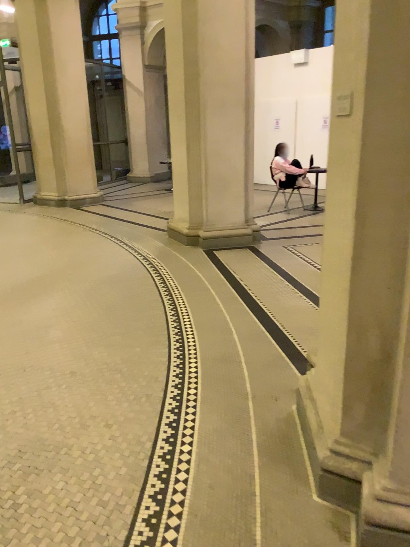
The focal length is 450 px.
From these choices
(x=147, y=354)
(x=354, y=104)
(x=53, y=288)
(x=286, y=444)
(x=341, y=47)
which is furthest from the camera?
(x=53, y=288)

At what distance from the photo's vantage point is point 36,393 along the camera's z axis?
2736mm

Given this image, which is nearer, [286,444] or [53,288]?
[286,444]

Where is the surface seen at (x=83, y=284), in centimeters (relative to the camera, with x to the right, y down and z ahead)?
(-122, 17, 458)

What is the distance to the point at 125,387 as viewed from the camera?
2781 mm

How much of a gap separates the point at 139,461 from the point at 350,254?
138cm

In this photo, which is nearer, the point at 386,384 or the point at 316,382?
the point at 386,384

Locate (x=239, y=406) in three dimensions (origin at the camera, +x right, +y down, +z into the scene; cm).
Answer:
(20, 79, 257)

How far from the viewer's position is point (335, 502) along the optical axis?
1.86 meters

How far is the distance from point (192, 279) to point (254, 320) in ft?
3.74

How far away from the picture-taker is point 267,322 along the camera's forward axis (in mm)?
3615

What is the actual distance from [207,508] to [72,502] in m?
0.58

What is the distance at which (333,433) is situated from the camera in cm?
193

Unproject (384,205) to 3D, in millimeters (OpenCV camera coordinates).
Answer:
(618, -214, 1552)

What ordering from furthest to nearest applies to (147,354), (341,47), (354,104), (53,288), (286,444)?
(53,288) > (147,354) > (286,444) > (341,47) > (354,104)

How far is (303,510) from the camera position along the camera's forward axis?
1.86 metres

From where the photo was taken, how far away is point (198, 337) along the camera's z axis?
340 cm

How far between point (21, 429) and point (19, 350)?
0.97 metres

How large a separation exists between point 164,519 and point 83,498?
38 cm

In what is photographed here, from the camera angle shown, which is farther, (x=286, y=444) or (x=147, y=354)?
(x=147, y=354)

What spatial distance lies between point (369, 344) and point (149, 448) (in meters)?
1.20

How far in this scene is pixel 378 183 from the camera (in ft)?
5.05

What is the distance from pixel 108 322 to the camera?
3695 mm
